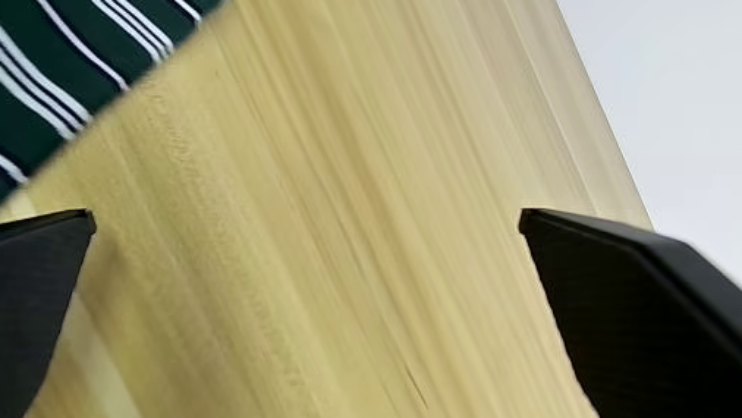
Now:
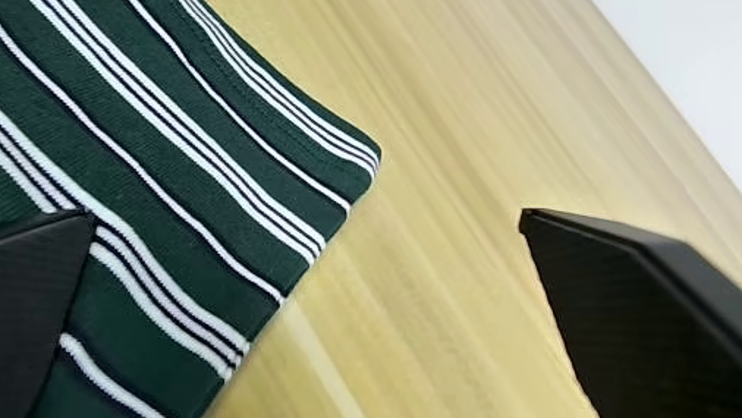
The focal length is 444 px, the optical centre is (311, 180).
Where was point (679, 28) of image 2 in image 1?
[601, 24]
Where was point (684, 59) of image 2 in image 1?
[599, 55]
